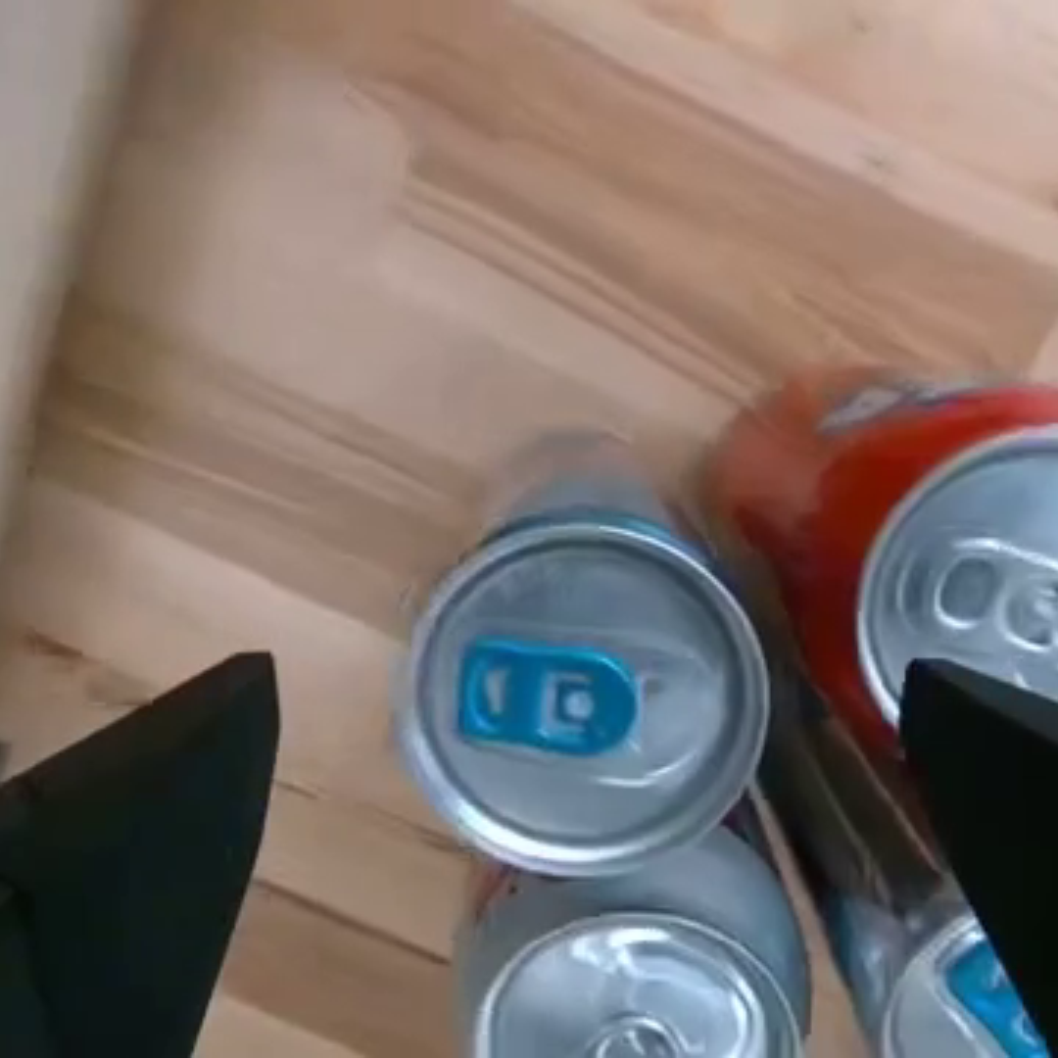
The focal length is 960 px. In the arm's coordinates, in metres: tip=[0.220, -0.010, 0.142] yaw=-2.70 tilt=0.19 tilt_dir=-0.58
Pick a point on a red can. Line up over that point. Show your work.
Red can: at (980, 530)
Spot straight below the gripper: (616, 626)
Offset right in the picture ≈ 0.053 m
Offset up in the picture ≈ 0.011 m
Picture right, in the arm's axes = (cos(yaw), sin(yaw)) = (cos(-2.70), sin(-2.70)) = (-0.904, -0.427)
Picture up, in the arm's axes = (-sin(yaw), cos(yaw)) = (0.427, -0.904)
Move = offset right × picture right + offset up × picture up = 0.053 × (-0.904, -0.427) + 0.011 × (0.427, -0.904) = (-0.043, -0.033) m
New position = tip + move = (0.220, -0.010) + (-0.043, -0.033) = (0.177, -0.043) m
Distance to move = √((-0.043)² + (-0.033)²) = 0.054 m
Lined up already (within 0.02 m)? 0.054 ≥ 0.02, so no
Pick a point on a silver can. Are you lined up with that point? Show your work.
Silver can: at (580, 700)
Spot straight below the gripper: (616, 626)
Offset right in the picture ≈ -0.004 m
Offset up in the picture ≈ -0.011 m
Picture right, in the arm's axes = (cos(yaw), sin(yaw)) = (cos(-2.70), sin(-2.70)) = (-0.904, -0.427)
Picture up, in the arm's axes = (-sin(yaw), cos(yaw)) = (0.427, -0.904)
Move = offset right × picture right + offset up × picture up = -0.004 × (-0.904, -0.427) + (-0.011) × (0.427, -0.904) = (-0.001, 0.012) m
New position = tip + move = (0.220, -0.010) + (-0.001, 0.012) = (0.219, 0.002) m
Distance to move = √((-0.001)² + 0.012²) = 0.012 m
Lined up (within 0.02 m)? 0.012 < 0.02, so yes
